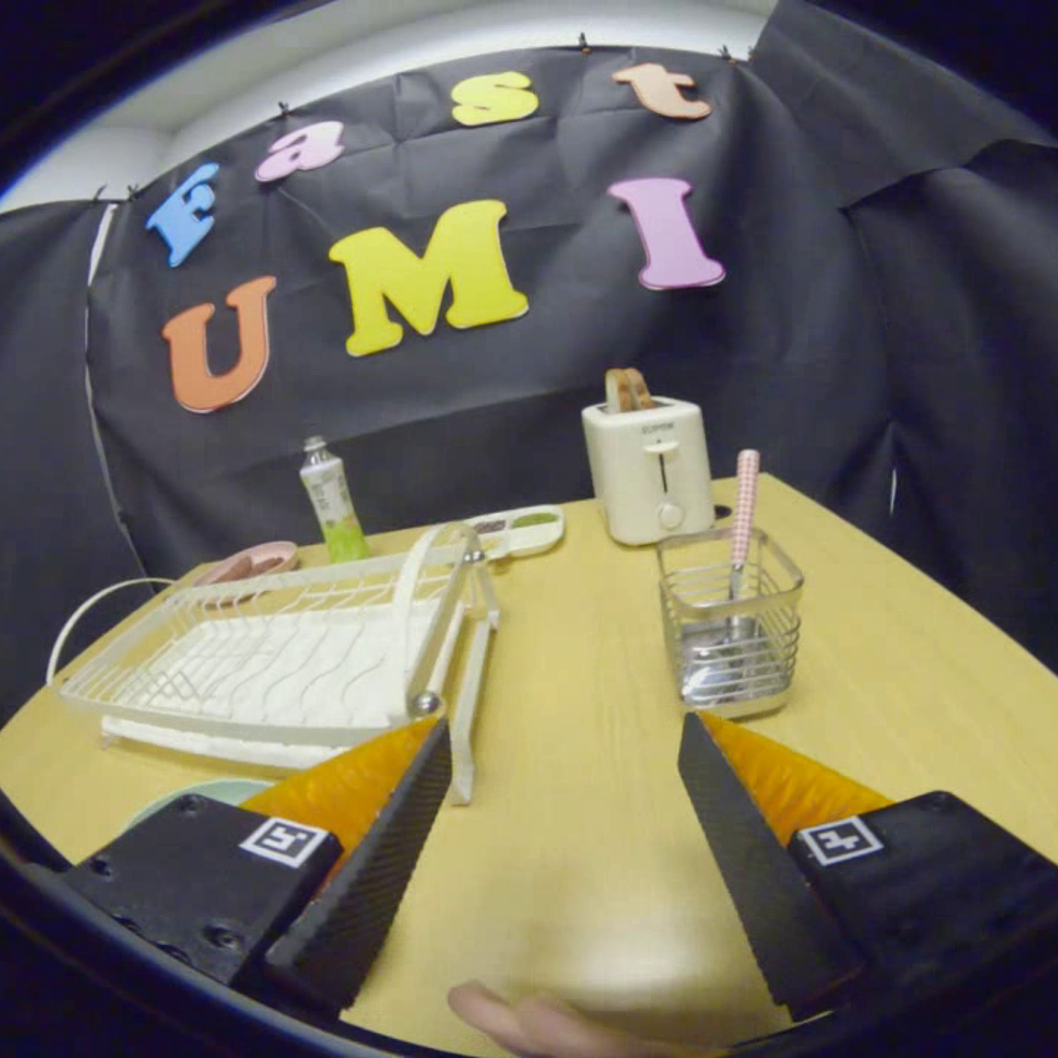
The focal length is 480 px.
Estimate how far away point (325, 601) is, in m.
0.51
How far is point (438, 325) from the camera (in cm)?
73.1
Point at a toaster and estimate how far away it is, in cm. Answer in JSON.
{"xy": [645, 443], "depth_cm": 48.0}
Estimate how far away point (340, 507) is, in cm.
58.9
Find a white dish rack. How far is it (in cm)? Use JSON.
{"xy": [272, 666], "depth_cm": 35.8}
